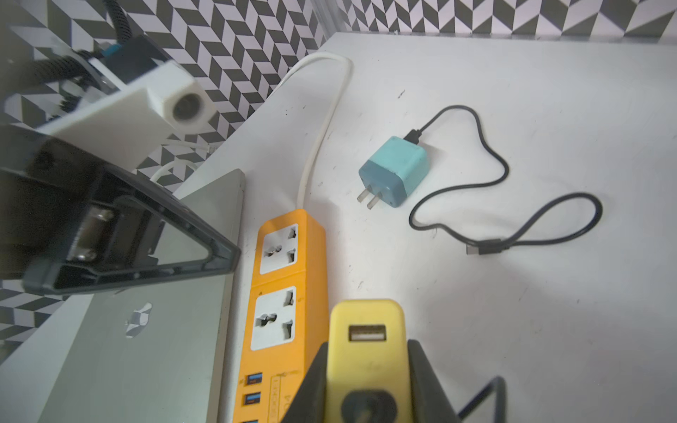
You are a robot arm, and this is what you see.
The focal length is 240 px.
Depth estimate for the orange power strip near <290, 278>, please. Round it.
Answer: Roughly 17 cm.
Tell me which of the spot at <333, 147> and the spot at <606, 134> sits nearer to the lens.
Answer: The spot at <606, 134>.
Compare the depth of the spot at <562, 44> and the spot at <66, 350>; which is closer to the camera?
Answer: The spot at <562, 44>.
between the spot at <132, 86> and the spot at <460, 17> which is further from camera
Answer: The spot at <460, 17>.
